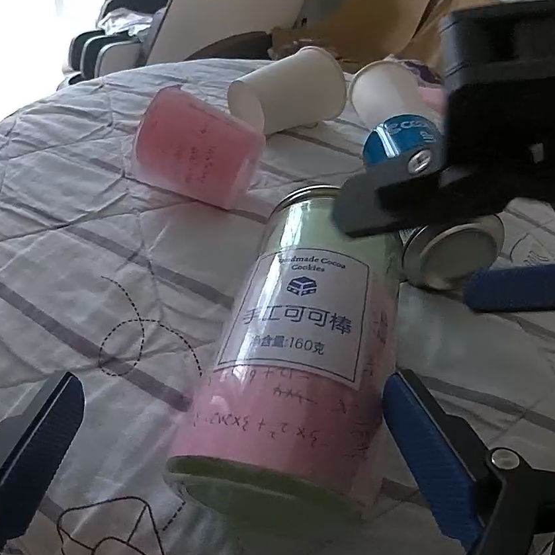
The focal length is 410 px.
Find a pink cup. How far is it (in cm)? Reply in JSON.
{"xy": [190, 147], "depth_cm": 22.7}
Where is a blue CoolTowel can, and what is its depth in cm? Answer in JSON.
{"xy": [406, 132], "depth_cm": 23.5}
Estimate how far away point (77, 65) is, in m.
1.70
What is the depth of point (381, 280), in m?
0.14
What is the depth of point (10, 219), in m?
0.24
